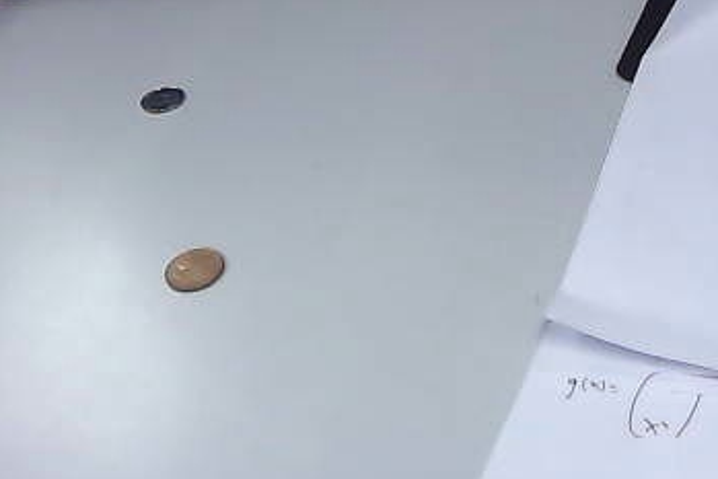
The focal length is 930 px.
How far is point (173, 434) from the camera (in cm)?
26.5
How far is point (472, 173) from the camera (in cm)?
33.6
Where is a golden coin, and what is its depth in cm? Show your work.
Position in the image: (194, 268)
Edges: (163, 270), (225, 270)
Size in pixels = 225 − 163 = 62 px
True size ≈ 2.2 cm
Distance from the camera = focal length × true size ÷ size in pixels = 930 × 2.2 ÷ 62 = 33.0 cm
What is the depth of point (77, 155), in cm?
38.1
